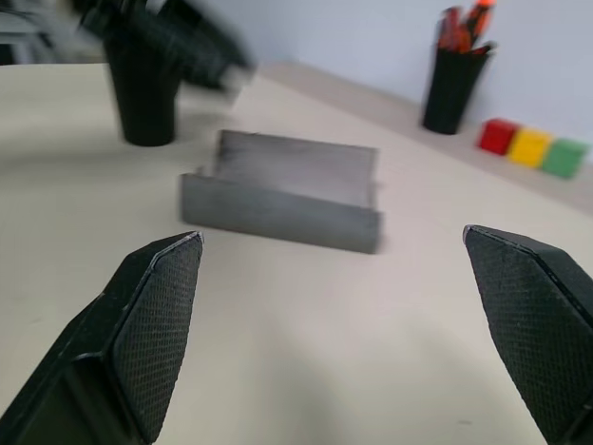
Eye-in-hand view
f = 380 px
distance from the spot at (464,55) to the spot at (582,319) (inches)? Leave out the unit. 21.1
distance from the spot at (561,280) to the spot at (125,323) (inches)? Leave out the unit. 2.9
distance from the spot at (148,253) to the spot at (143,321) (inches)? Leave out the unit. 0.6
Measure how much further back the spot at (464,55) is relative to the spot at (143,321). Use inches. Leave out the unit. 17.3
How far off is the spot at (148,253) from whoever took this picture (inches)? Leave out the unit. 3.0
